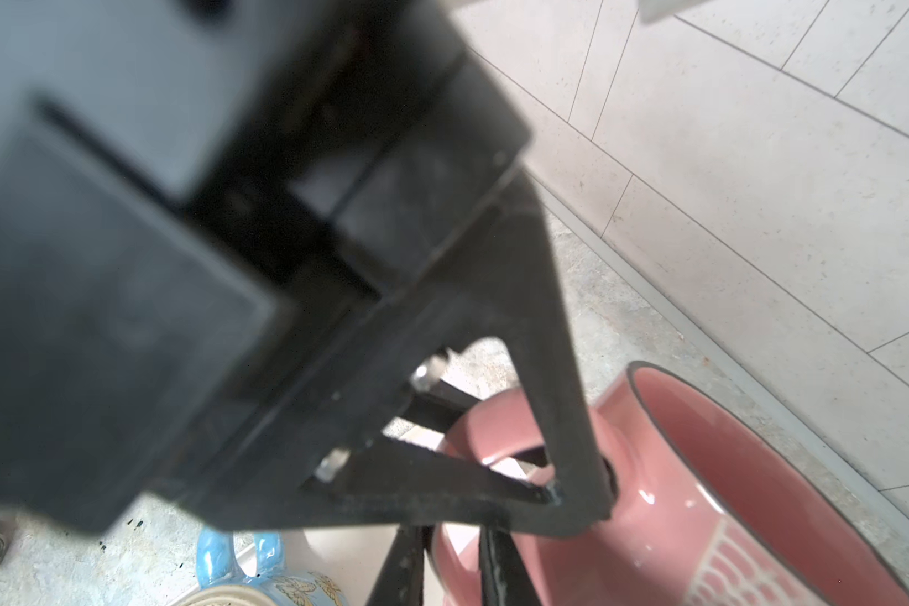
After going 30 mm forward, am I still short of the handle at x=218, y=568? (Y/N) Y
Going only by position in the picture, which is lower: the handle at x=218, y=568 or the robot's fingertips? In the picture, the handle at x=218, y=568 appears lower than the robot's fingertips.
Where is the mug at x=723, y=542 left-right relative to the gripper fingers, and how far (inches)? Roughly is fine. It's 2 in right.
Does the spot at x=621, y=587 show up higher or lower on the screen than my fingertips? In the image, the spot at x=621, y=587 appears lower than the fingertips.
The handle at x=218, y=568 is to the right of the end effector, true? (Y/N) N
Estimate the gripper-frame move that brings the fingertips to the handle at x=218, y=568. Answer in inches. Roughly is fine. Move 5 in left, 4 in down and 2 in forward.
